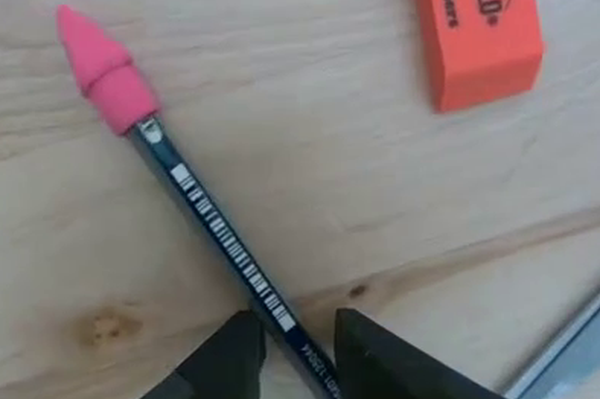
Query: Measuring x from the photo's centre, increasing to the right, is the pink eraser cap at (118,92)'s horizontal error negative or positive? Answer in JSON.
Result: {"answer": "negative"}
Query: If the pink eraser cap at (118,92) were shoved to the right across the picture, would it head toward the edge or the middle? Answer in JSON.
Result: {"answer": "the middle"}
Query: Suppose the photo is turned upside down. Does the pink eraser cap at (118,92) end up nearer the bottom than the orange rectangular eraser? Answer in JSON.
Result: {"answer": "no"}
